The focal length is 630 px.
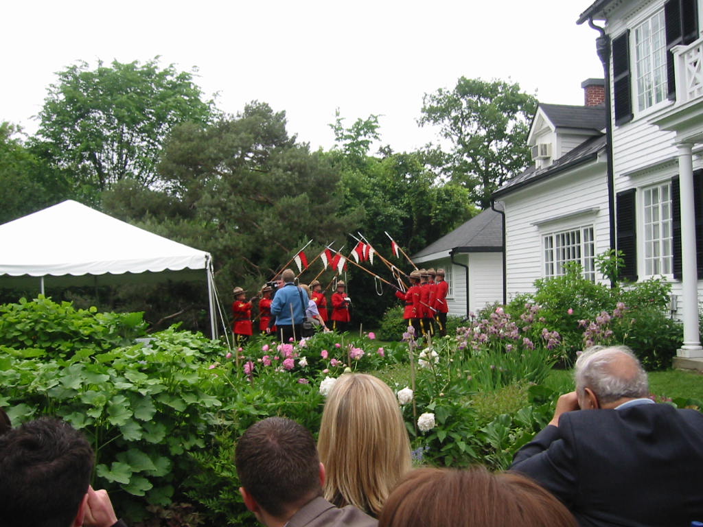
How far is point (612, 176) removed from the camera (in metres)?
13.0

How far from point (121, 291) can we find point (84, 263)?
36.6 feet

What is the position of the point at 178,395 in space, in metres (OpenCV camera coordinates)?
(-0.95, 0.73, 3.48)

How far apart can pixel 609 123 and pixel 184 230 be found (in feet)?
43.8

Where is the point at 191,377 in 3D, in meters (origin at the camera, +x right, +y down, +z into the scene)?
(-0.88, 0.63, 3.48)

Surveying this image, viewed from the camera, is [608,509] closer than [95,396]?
Yes

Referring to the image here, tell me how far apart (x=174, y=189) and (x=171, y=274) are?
1022 cm

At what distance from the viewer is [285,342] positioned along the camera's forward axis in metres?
10.8

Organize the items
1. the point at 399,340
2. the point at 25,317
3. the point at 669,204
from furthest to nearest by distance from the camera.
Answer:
1. the point at 399,340
2. the point at 669,204
3. the point at 25,317

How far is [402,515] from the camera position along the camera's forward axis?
102cm

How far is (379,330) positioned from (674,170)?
41.3 ft

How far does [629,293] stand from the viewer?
11.1 metres

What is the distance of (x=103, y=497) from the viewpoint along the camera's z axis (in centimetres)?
197

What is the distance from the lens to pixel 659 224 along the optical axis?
11812mm

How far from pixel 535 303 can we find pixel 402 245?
57.1ft

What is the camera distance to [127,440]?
3230 mm

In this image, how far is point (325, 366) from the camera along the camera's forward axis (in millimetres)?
6582

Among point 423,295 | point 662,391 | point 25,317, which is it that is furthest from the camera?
point 423,295

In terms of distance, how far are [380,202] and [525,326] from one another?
817 inches

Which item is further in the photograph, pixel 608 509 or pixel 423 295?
pixel 423 295

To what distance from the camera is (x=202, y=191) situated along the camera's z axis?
901 inches

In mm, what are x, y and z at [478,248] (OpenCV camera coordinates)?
(4396, -509, 21875)

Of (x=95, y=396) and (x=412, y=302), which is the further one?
(x=412, y=302)
